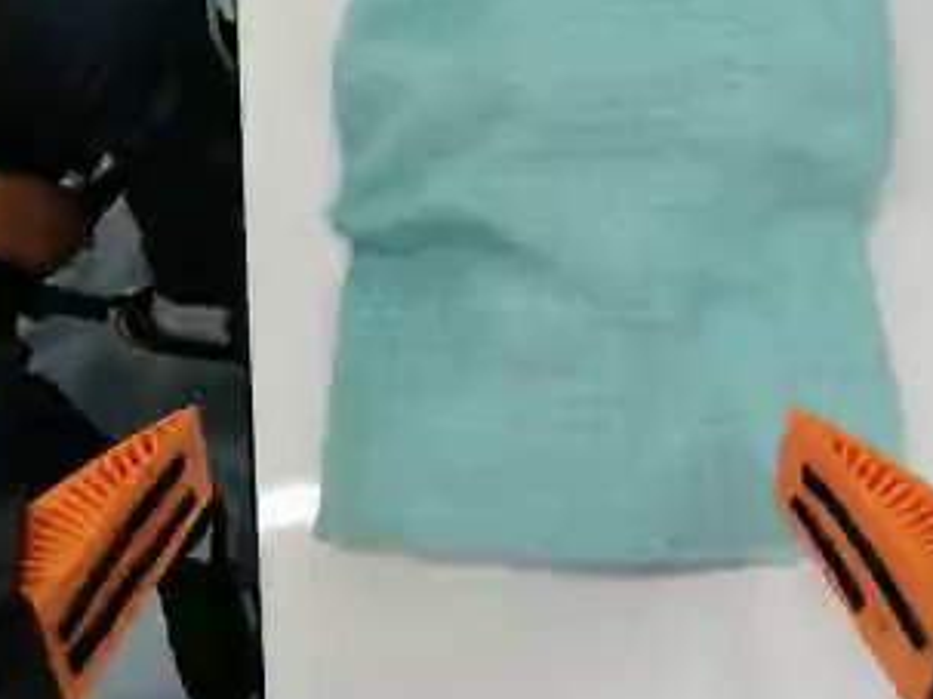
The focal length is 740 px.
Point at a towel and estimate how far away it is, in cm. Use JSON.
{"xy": [605, 241], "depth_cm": 21.1}
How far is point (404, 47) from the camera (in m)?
0.267
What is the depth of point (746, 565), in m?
0.193
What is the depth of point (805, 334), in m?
0.205
